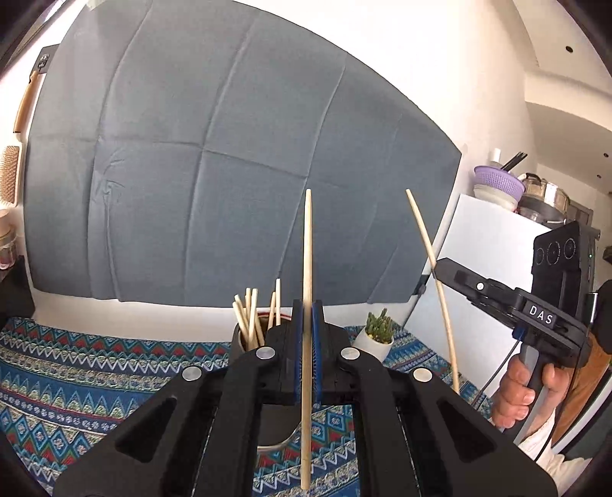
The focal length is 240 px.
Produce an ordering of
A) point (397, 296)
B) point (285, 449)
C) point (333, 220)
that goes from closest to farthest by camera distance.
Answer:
point (285, 449), point (333, 220), point (397, 296)

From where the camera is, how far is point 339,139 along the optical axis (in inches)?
17.85

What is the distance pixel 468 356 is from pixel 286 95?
99.0 centimetres

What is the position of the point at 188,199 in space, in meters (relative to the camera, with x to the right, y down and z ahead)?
(-0.198, -0.083, 0.362)

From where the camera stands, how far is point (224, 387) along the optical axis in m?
0.059

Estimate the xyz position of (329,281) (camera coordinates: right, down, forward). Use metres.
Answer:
(0.065, 0.084, 0.599)

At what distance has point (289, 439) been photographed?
0.242 meters

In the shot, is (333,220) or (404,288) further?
(404,288)

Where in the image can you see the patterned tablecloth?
[77,375]

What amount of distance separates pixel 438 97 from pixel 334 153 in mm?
452

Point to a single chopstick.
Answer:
[307,268]

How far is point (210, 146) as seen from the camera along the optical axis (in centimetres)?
34.4

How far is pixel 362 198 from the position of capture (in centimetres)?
54.1

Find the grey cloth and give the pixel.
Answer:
(230, 153)

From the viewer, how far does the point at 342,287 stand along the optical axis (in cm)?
63.5

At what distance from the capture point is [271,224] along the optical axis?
45.8cm

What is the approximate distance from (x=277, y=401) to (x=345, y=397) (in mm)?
22

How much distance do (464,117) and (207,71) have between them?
34.00 inches

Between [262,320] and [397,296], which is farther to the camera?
[397,296]

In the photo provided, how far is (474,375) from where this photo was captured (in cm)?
61.7
